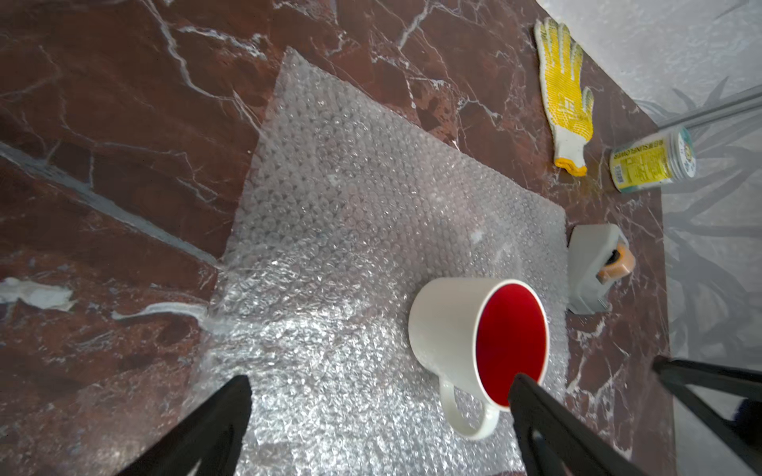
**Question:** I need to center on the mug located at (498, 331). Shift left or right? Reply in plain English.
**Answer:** To line up with the mug located at (498, 331), the gripper must shift right.

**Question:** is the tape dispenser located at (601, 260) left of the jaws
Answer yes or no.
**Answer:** No.

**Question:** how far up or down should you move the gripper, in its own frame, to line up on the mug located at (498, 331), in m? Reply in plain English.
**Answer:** In the end effector's frame, the vertical correction needed to align with the mug located at (498, 331) is 0.096m down.

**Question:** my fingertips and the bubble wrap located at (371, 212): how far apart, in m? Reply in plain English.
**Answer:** Measured from the fingertips, the bubble wrap located at (371, 212) is 0.161m away.

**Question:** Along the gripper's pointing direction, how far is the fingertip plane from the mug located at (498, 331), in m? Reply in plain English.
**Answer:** The approach-axis offset between the TCP and the mug located at (498, 331) is 0.120m.

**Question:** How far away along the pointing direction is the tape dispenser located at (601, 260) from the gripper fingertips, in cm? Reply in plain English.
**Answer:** Along where the gripper points, the separation between its tips and the tape dispenser located at (601, 260) is 24.0cm.

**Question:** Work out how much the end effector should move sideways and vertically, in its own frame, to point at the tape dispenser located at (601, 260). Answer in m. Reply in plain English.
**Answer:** The in-plane displacement from the gripper axis to the tape dispenser located at (601, 260) amounts to 0.297m right and 0.098m down.

